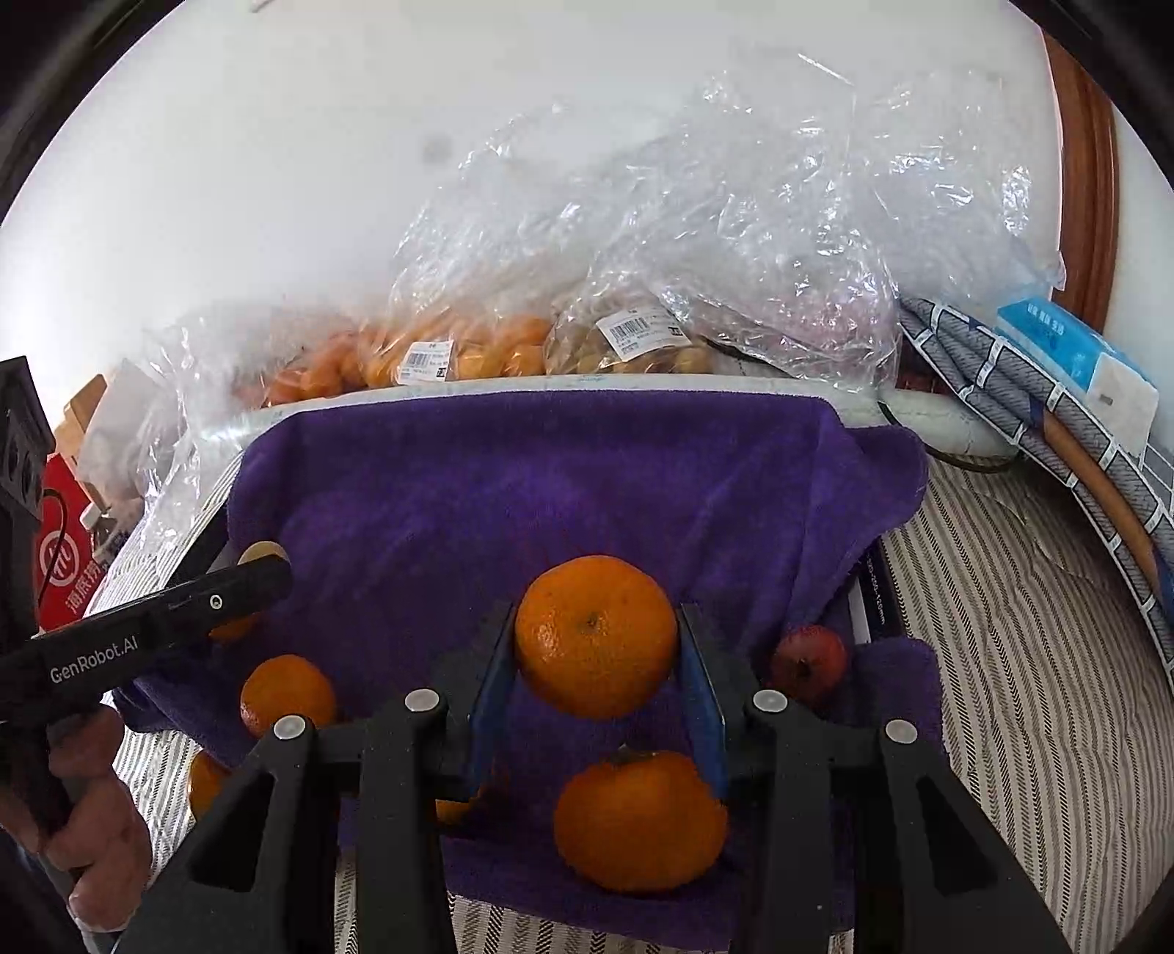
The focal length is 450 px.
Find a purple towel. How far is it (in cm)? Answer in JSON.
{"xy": [409, 514], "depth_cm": 21.7}
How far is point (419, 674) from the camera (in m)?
0.15
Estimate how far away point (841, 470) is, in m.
0.16
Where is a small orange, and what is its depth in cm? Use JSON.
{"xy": [596, 624], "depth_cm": 10.0}
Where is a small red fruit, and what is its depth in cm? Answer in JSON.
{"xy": [808, 660], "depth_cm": 11.7}
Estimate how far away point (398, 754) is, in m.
0.06
